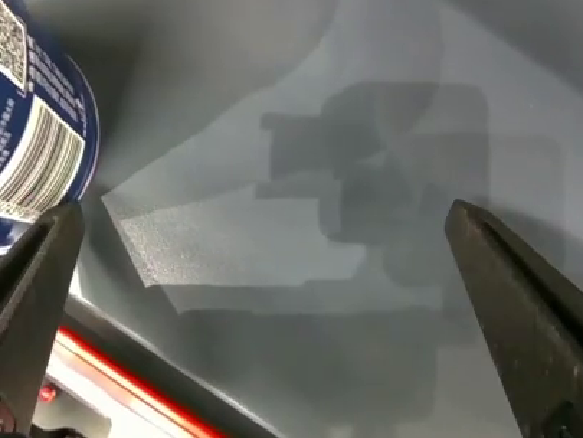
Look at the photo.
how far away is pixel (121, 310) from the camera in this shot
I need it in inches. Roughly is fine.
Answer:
5 in
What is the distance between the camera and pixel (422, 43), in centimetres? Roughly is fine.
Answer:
16 cm
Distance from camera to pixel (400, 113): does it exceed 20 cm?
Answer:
no
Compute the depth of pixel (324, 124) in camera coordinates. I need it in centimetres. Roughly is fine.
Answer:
15 cm
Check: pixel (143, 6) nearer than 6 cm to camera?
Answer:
no
